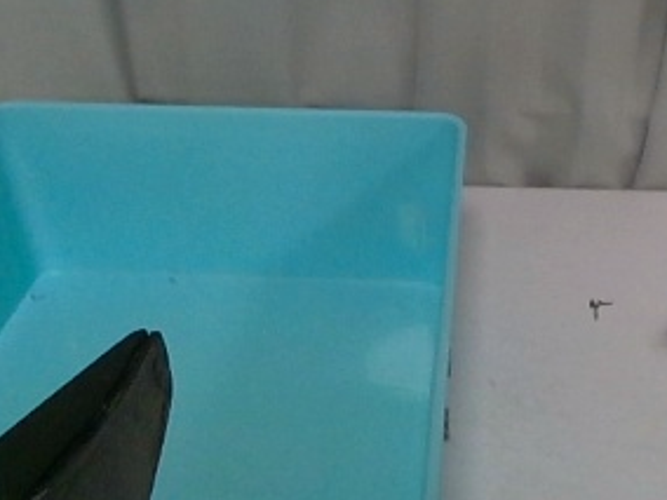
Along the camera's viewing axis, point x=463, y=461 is 42.3 cm out.
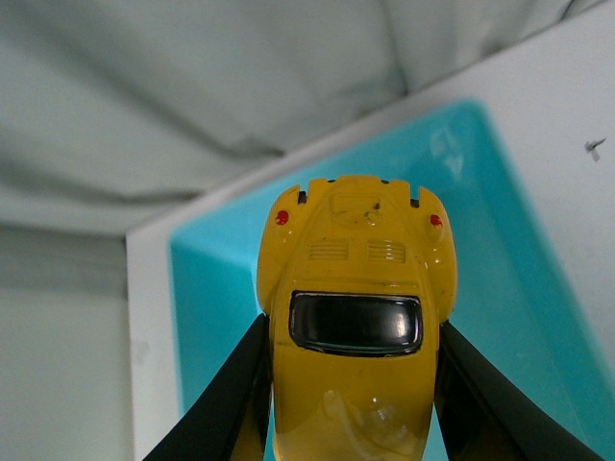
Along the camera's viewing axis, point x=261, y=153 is 38.7 cm out.
